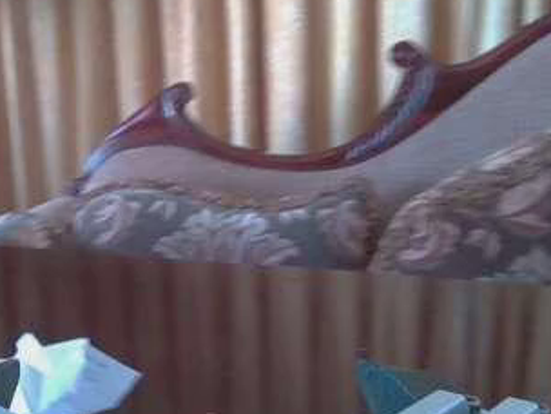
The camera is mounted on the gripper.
### Which sits closer to the camera, the crumpled paper at pixel (53, 378) or the dark tabletop at pixel (309, 313), in this frame?
It looks like the crumpled paper is nearer.

### Work out how far point (376, 77) is from the crumpled paper at pixel (53, 378). A rough figure will do.
Approximately 7 ft.

### Give an estimate of the distance between the dark tabletop at pixel (309, 313) and point (397, 120). A rough figure will do.
Estimated: 4 ft.

